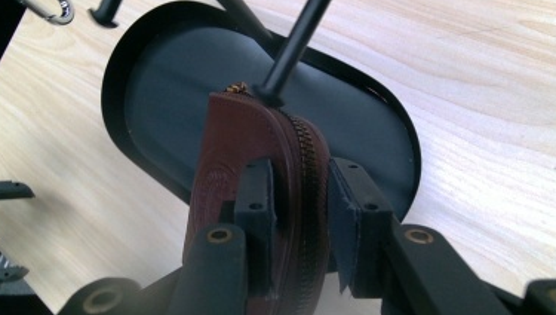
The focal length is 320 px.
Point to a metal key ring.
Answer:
(45, 3)

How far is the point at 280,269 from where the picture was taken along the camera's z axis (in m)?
0.104

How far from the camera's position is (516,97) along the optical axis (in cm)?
21.9

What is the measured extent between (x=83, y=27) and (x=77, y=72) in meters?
0.054

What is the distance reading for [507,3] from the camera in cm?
23.0

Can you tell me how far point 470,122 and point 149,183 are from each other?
0.901 ft

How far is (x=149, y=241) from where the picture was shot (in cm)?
29.7

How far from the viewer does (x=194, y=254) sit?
0.064m

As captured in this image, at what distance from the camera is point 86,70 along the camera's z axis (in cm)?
35.9

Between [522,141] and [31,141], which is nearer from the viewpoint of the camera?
[522,141]

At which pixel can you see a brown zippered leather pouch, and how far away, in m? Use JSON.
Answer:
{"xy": [288, 205], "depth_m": 0.105}

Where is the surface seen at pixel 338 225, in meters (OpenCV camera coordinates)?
(0.017, 0.019, 0.091)

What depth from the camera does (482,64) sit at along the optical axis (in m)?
0.229

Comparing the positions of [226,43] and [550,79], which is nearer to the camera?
[550,79]

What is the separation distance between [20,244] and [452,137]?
1.467ft

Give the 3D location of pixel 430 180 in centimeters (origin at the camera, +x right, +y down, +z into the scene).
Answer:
(10.7, 1.6, 22.8)

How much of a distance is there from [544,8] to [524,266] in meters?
0.171

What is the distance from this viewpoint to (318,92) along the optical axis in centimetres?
26.2

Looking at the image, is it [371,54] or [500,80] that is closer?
[500,80]

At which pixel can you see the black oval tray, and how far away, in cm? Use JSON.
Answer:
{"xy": [150, 98], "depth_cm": 32.1}
